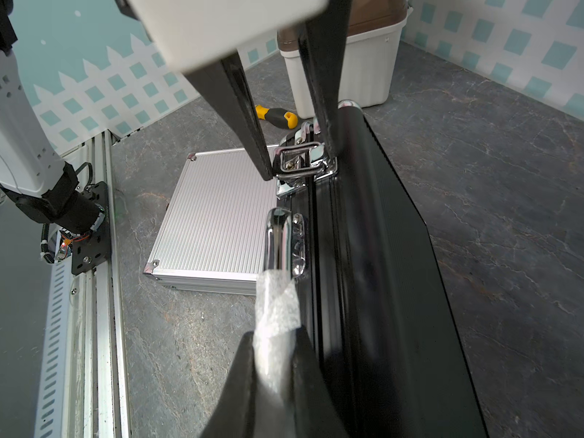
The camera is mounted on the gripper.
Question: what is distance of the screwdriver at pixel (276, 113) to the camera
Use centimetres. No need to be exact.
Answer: 47

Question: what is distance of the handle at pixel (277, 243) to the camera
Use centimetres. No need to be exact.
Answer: 10

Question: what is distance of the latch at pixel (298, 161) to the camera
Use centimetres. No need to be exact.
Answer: 16

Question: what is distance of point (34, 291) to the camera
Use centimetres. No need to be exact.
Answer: 40

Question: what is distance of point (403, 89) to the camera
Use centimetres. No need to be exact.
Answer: 48

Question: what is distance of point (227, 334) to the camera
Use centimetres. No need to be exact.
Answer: 31

